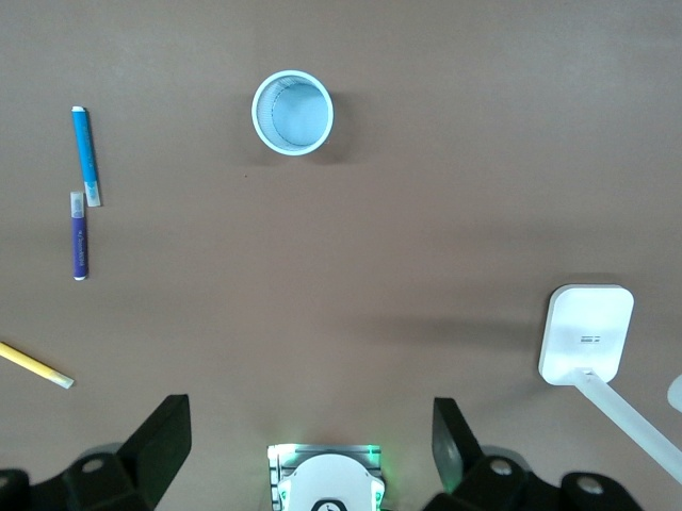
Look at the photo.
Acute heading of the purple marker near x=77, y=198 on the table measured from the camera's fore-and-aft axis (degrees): 5
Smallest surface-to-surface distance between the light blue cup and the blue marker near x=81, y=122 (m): 0.244
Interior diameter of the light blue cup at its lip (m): 0.081
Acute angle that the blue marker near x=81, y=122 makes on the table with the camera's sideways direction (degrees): 88
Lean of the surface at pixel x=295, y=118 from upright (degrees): 89
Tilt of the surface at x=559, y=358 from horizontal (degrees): 2
